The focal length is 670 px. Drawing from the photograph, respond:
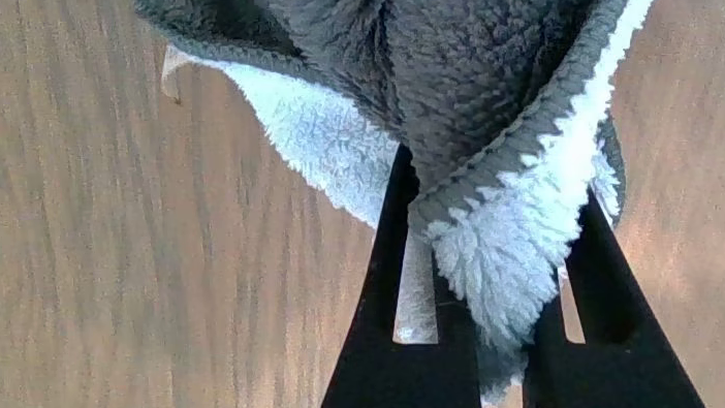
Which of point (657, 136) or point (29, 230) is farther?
point (29, 230)

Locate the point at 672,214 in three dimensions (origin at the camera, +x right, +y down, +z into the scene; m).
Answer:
(0.094, 0.003, 0.199)

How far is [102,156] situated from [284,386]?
110 millimetres

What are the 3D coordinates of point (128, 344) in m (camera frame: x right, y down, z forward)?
(-0.091, 0.055, 0.276)

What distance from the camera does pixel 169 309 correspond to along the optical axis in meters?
0.262

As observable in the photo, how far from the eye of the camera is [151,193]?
236 millimetres

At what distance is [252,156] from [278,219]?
0.024 metres

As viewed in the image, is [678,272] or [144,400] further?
[144,400]

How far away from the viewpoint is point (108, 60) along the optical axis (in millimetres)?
213

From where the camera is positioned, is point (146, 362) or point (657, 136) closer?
point (657, 136)

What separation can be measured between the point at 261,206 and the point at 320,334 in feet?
0.182

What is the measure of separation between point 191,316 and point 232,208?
5.4 centimetres

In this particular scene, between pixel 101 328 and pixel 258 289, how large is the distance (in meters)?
0.071

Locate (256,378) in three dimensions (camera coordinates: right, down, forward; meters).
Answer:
(-0.041, 0.068, 0.271)

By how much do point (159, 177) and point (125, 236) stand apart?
31mm

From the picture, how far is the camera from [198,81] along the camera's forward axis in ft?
0.692

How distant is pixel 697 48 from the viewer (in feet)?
0.567

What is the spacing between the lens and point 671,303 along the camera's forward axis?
215 mm

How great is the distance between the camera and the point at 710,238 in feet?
0.657

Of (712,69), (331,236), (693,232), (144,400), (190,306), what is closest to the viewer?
(712,69)

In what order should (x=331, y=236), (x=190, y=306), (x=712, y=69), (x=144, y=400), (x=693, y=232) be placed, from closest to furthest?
(x=712, y=69) → (x=693, y=232) → (x=331, y=236) → (x=190, y=306) → (x=144, y=400)

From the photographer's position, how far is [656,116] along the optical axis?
0.607 feet

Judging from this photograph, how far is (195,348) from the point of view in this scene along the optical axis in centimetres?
26.9
